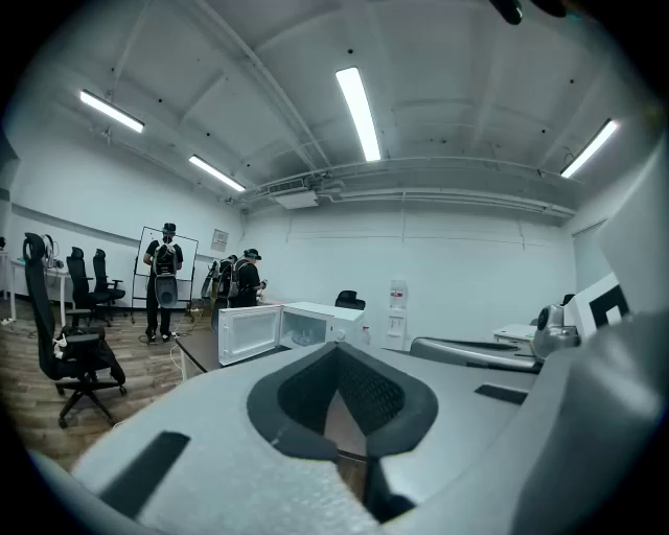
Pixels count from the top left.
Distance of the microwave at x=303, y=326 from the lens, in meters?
0.904 m

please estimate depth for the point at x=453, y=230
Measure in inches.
97.6 in

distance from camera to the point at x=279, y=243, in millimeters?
3774 mm

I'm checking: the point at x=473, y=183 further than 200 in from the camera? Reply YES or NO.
NO

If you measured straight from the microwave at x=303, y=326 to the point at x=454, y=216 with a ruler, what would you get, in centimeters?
317.8 cm

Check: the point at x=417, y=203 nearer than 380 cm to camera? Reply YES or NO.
YES

